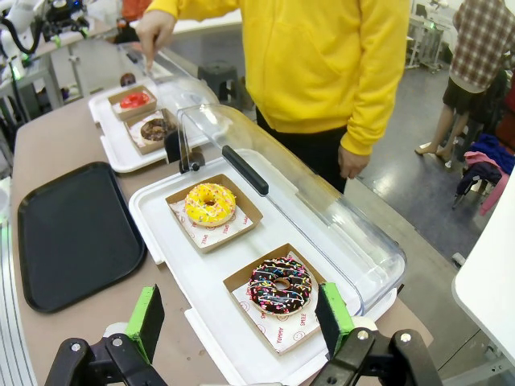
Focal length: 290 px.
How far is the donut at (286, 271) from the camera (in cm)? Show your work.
Actual size ≈ 9.3 cm
Edges: (249, 291), (310, 281)
Size in pixels = sqrt((310 - 249)^2 + (291 - 281)^2) = 62 px
Distance from the camera = focal length * actual size / size in pixels = 290 * 9.3 / 62 = 43.5 cm
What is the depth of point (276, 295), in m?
0.404
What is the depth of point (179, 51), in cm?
317.2
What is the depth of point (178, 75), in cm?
61.9
